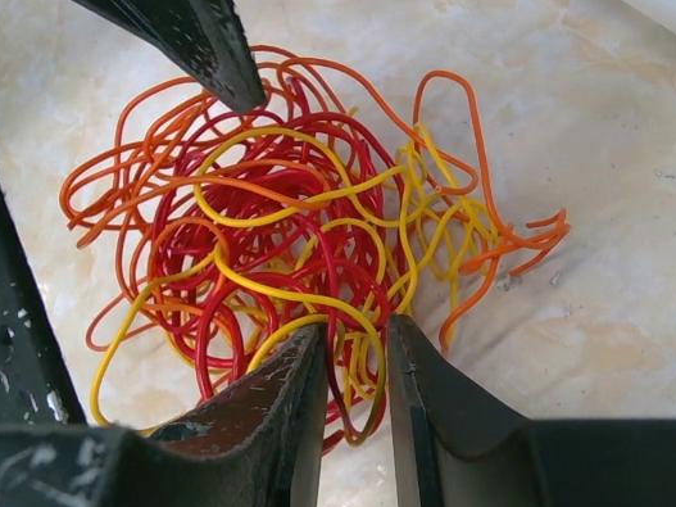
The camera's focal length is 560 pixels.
[request] Distance from camera to the spot at (618,200): does it exceed 13 inches? True or false?
[reply] False.
[request] In this picture, how far from the camera is the spot at (136,279) in inches?
[reply] Its depth is about 9.0 inches.
[request] From where this photo was taken, how far away is the spot at (90,321) in inches?
[reply] 9.5 inches, roughly.
[request] Could you estimate how far the spot at (458,108) is from the camera in inches?
[reply] Roughly 8.3 inches.
